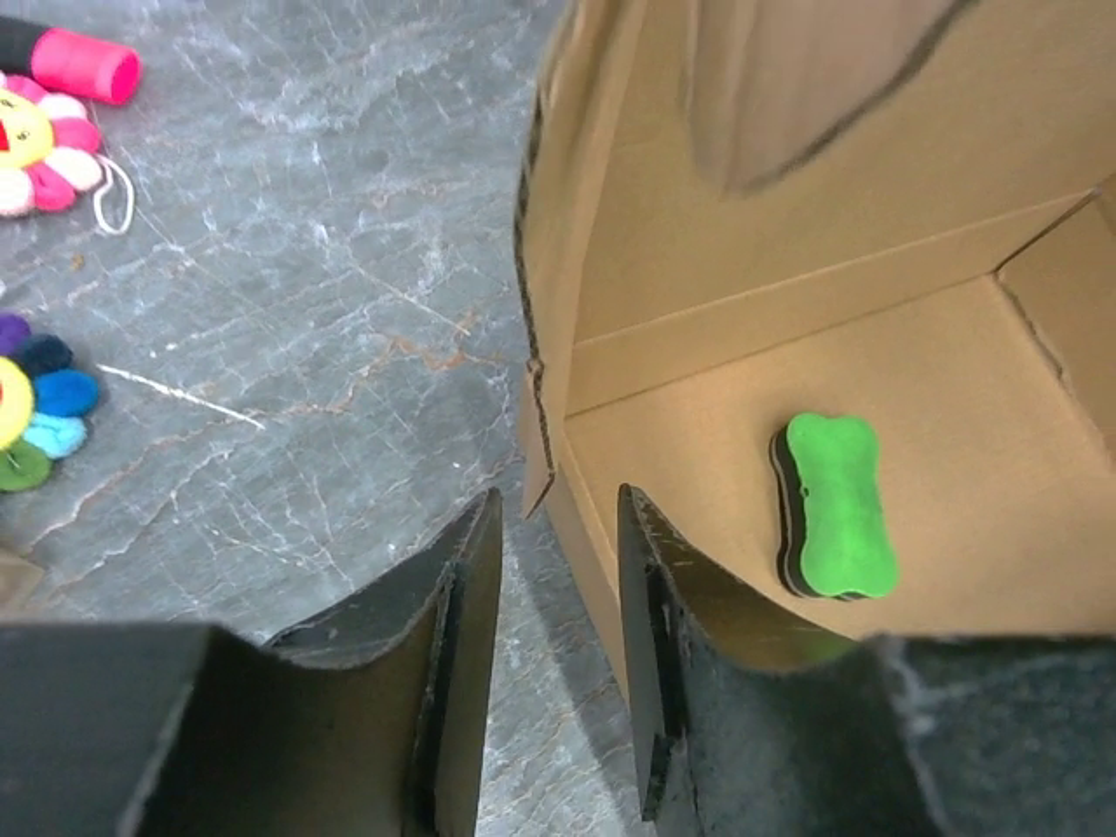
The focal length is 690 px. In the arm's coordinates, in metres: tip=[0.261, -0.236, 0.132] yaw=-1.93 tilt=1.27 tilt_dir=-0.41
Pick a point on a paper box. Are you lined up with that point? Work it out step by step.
Paper box: pixel (909, 278)
Going straight down, the gripper lands at: (518, 587)
Gap right in the image ≈ 0.160 m
Gap up in the image ≈ 0.125 m
Image right, in the arm's axes = (cos(yaw), sin(yaw)) = (cos(-1.93), sin(-1.93)) = (-0.352, -0.936)
Image up, in the arm's axes = (-sin(yaw), cos(yaw)) = (0.936, -0.352)
Move = gap right × image right + gap up × image up = 0.160 × (-0.352, -0.936) + 0.125 × (0.936, -0.352) = (0.061, -0.194) m
New position = tip + move = (0.261, -0.236) + (0.061, -0.194) = (0.322, -0.430) m
Distance to move = √(0.061² + (-0.194)²) = 0.203 m
Lined up (within 0.02 m)? 0.203 ≥ 0.02, so no
